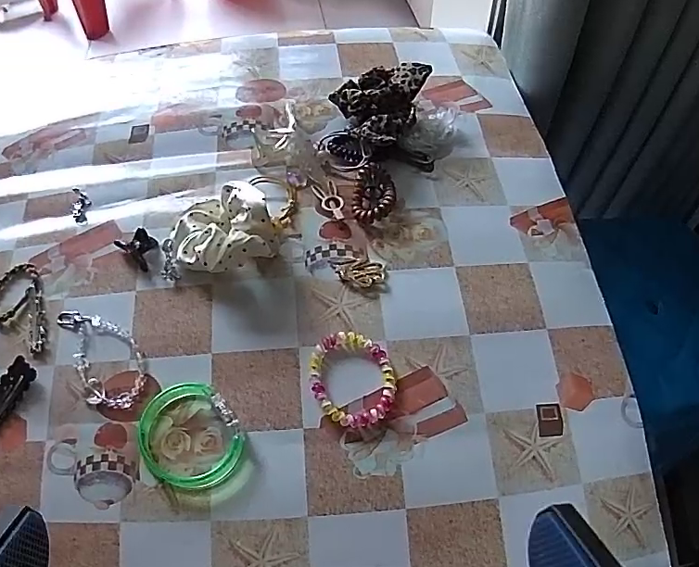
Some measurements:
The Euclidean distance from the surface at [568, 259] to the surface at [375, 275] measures 17 cm.
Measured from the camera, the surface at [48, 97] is 59 cm away.
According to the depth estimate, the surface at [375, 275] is 46 cm from the camera.
